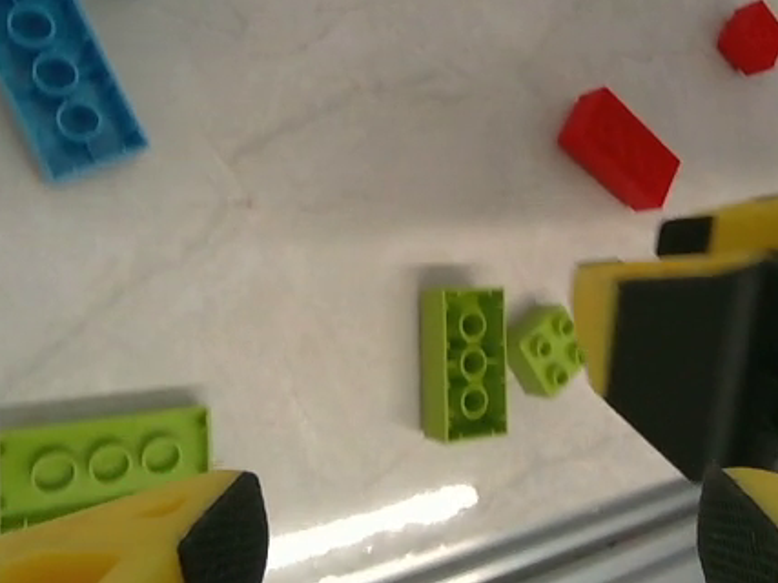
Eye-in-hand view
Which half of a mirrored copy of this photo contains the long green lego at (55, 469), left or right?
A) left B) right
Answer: B
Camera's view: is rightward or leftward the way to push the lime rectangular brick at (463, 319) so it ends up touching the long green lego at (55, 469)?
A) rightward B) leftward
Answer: B
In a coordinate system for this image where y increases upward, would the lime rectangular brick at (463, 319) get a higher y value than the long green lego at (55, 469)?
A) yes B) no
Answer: A
